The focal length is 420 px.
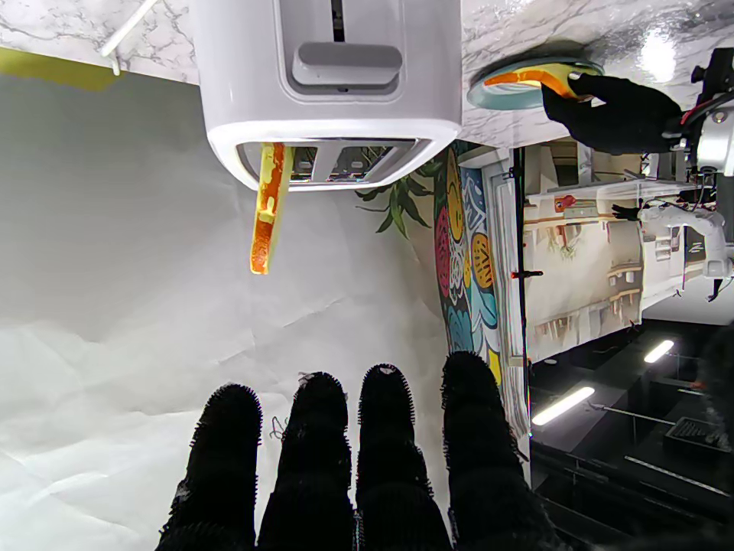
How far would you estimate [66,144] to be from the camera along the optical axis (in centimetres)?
66.9

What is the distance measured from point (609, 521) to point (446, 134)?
4.099 metres

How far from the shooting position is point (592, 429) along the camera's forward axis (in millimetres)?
4202

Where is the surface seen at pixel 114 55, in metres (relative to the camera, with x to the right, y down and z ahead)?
(-0.270, -0.236, 0.464)

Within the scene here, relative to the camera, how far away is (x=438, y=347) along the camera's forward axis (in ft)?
3.760

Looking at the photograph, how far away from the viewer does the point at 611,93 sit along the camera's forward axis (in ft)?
1.413

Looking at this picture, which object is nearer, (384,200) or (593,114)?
(593,114)

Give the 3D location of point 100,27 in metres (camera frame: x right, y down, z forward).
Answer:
(-0.251, -0.234, 0.409)

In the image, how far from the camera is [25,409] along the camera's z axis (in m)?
0.572

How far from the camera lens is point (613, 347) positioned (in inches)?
228.72

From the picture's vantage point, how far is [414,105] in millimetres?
193

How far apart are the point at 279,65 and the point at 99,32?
0.357m

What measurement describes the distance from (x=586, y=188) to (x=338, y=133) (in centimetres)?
265.0

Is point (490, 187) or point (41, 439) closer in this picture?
point (41, 439)

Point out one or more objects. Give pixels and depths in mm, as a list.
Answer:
- lever (347, 63): 172 mm

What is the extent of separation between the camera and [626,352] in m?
5.647

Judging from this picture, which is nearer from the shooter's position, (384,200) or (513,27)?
(513,27)

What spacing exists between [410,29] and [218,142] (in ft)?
0.343
